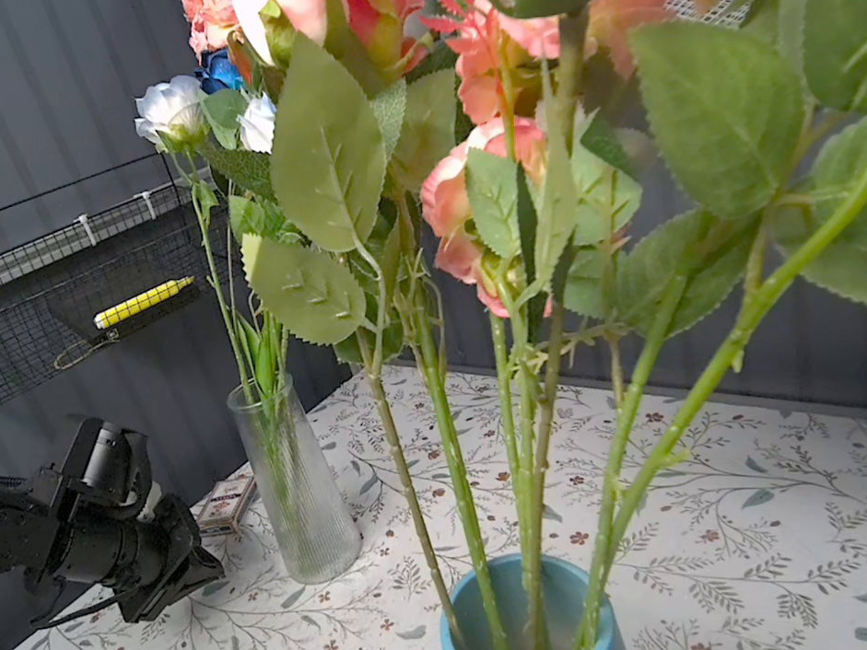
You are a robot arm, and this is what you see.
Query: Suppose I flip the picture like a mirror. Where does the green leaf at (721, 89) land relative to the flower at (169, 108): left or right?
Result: Left
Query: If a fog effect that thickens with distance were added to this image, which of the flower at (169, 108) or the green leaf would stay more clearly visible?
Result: The green leaf
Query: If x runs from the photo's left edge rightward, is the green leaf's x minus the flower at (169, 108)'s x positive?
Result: Yes
